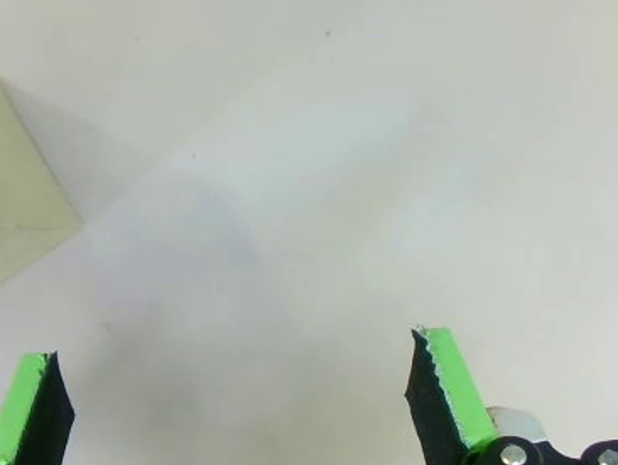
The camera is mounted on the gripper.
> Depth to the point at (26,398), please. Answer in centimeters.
Seen from the camera, the point at (26,398) lies at a depth of 11.6 centimetres.
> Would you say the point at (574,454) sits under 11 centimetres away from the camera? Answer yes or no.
No
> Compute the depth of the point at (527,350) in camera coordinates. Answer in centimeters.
The scene depth at the point at (527,350) is 24.2 centimetres.
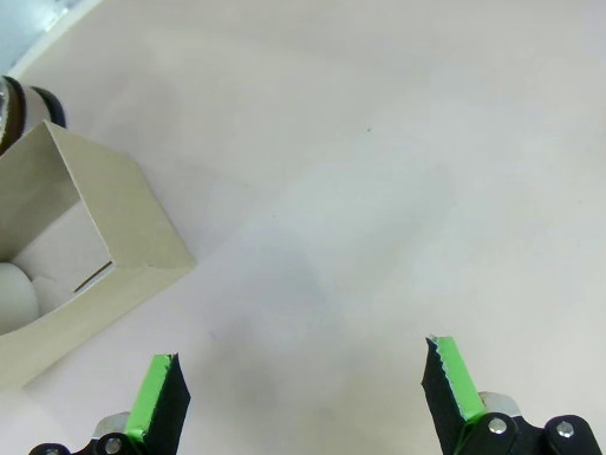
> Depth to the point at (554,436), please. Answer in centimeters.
Seen from the camera, the point at (554,436) lies at a depth of 9.0 centimetres.
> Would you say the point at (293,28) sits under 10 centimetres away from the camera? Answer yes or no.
No
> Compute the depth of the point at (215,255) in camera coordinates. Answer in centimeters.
The scene depth at the point at (215,255) is 25.3 centimetres.
